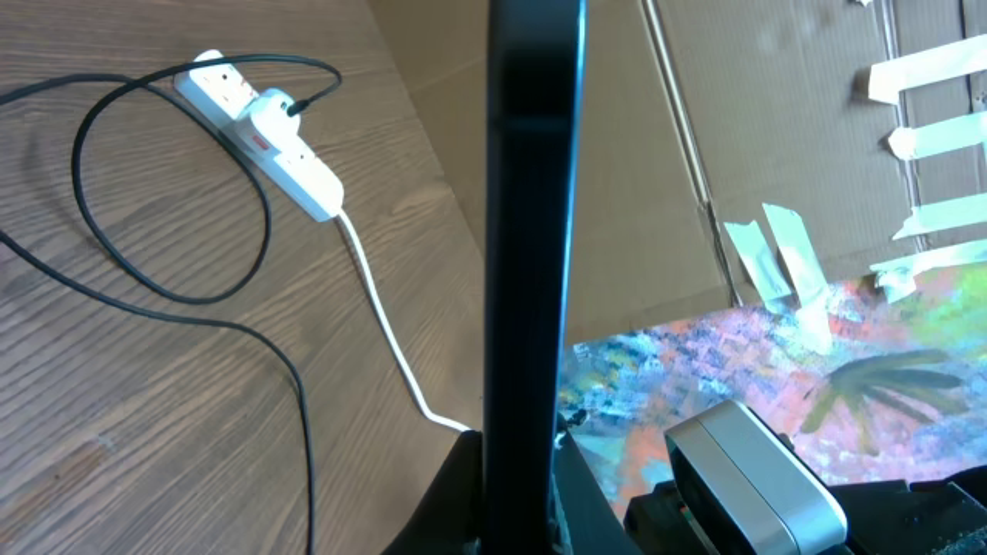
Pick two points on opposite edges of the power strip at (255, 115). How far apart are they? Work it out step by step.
Real size ≈ 19.3 cm
Endpoints: (205, 68), (343, 197)
Size in the image = √((343 − 205)² + (197 − 68)²) = 189 px
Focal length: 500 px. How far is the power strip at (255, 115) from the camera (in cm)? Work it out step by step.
Distance = focal length × real size ÷ size in the image = 500 × 19.3 ÷ 189 = 51.1 cm
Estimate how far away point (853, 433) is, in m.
1.06
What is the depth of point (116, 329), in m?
0.36
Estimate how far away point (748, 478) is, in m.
0.13
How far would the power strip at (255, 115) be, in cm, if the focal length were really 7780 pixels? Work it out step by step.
Distance = focal length × real size ÷ size in the image = 7780 × 19.3 ÷ 189 = 794.5 cm
